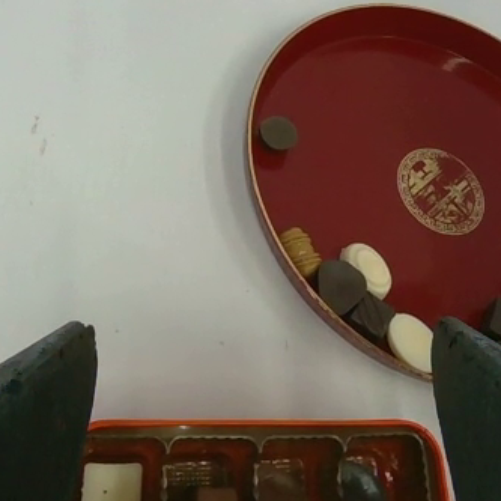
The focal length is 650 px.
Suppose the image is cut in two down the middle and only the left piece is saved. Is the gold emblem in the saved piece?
no
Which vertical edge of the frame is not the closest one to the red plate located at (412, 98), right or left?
left
